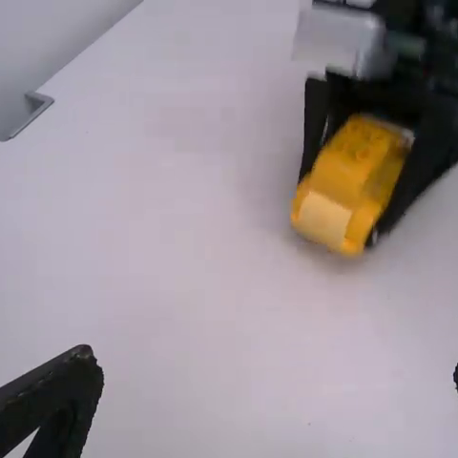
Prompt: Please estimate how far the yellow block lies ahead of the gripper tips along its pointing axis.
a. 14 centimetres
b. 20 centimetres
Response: a

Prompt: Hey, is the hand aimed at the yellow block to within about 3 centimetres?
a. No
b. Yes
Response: a

